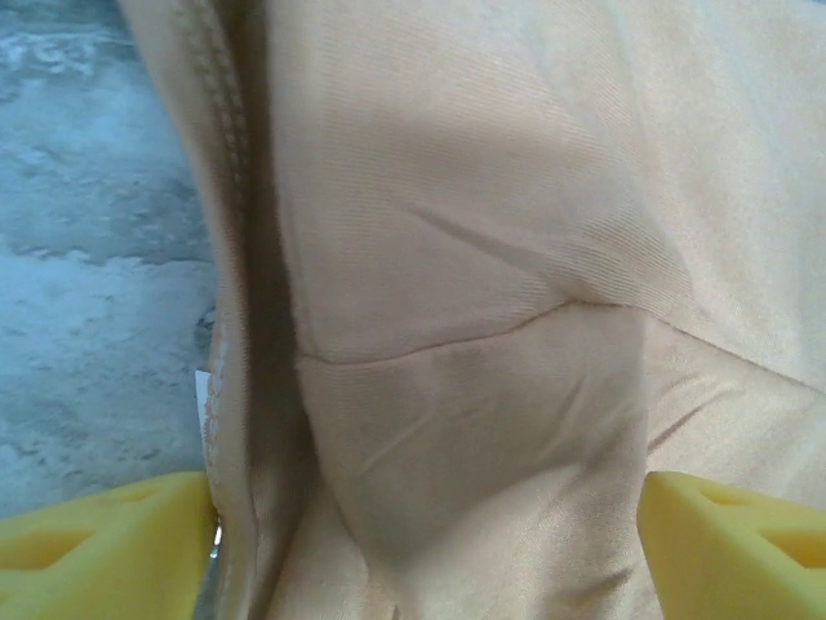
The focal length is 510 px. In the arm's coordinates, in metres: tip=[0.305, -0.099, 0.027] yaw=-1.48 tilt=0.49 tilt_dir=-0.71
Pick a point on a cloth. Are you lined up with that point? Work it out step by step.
Cloth: pixel (518, 231)
Where the gripper would land: (411, 482)
Gap right in the image ≈ 0.025 m
Gap up in the image ≈ 0.049 m
Image right, in the arm's axes = (cos(yaw), sin(yaw)) = (cos(-1.48), sin(-1.48)) = (0.091, -0.996)
Image up, in the arm's axes = (-sin(yaw), cos(yaw)) = (0.996, 0.091)
Move = gap right × image right + gap up × image up = 0.025 × (0.091, -0.996) + 0.049 × (0.996, 0.091) = (0.051, -0.020) m
New position = tip + move = (0.305, -0.099) + (0.051, -0.020) = (0.356, -0.119) m
Distance to move = √(0.051² + (-0.020)²) = 0.055 m
Lined up (within 0.02 m)? 0.055 ≥ 0.02, so no
